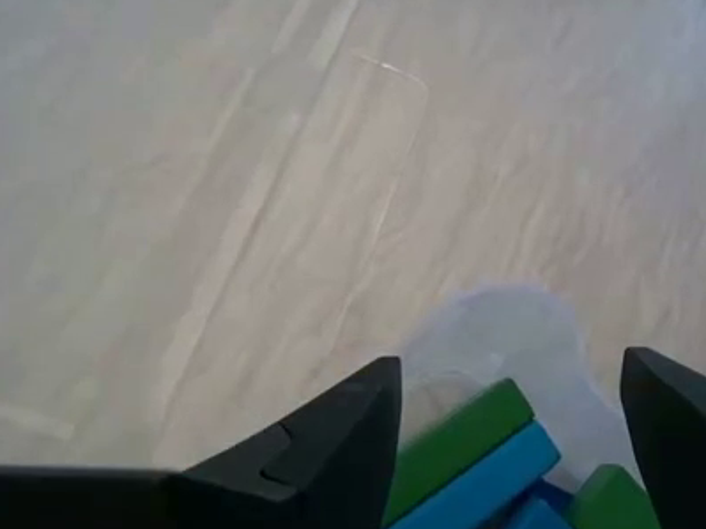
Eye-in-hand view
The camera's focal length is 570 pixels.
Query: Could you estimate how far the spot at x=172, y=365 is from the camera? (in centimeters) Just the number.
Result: 19.7
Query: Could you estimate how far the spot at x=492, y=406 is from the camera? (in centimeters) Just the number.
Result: 16.5
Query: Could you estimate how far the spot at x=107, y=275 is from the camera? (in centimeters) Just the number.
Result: 20.5
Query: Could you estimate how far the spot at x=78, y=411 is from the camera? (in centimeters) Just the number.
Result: 19.2
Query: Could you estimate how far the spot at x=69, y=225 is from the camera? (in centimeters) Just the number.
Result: 20.9
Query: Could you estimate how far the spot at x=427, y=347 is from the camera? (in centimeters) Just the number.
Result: 20.1
